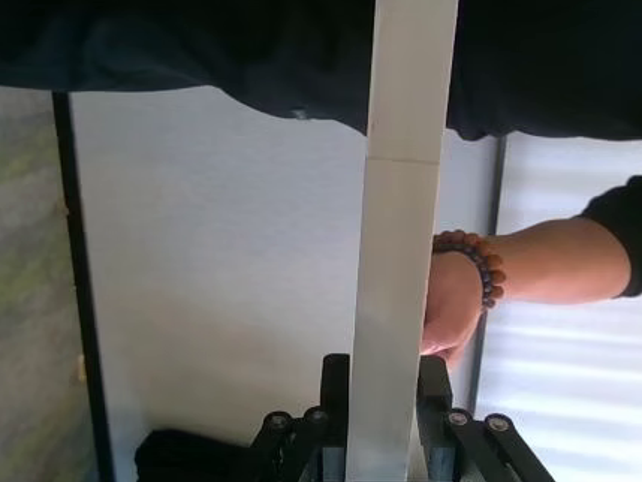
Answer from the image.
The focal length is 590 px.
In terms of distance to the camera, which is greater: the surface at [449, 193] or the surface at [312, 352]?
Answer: The surface at [312, 352]
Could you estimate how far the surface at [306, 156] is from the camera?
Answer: About 1.30 m
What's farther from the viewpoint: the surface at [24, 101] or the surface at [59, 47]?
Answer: The surface at [24, 101]
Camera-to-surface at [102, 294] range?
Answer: About 1.52 m
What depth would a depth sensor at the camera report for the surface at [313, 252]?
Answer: About 1.37 m
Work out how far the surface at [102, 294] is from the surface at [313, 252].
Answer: About 0.57 m
